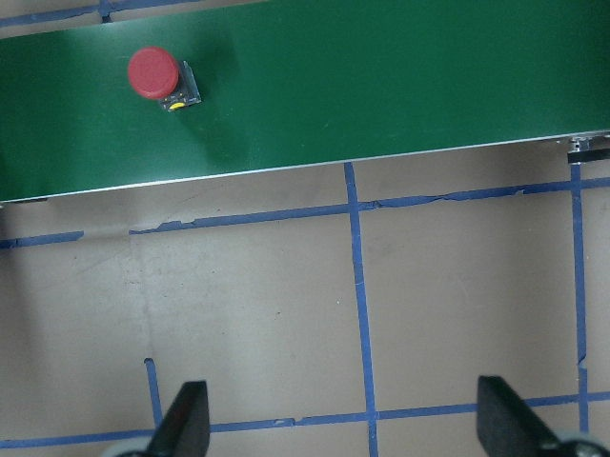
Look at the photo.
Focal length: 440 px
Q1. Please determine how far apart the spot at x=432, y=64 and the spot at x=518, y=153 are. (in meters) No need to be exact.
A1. About 0.15 meters apart.

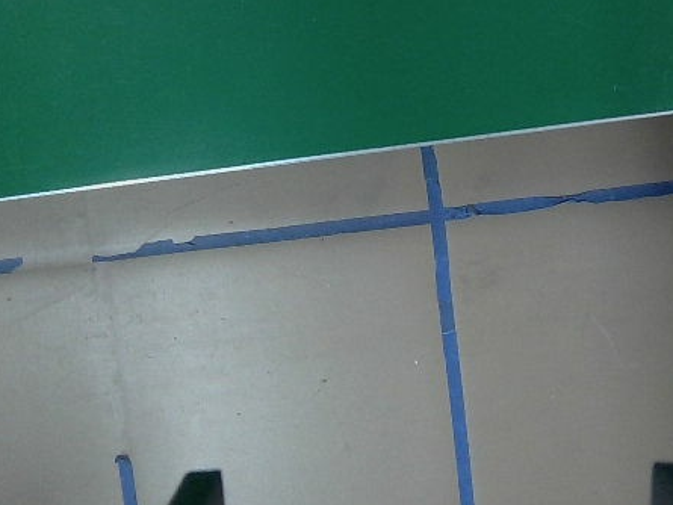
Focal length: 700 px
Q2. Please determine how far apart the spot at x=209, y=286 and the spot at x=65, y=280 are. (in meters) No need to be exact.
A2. About 0.10 meters apart.

